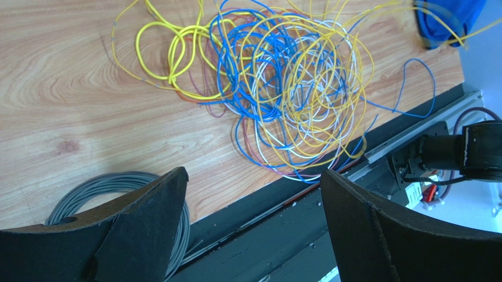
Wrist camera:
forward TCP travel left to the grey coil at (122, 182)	0.038 metres.
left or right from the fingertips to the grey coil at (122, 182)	Left.
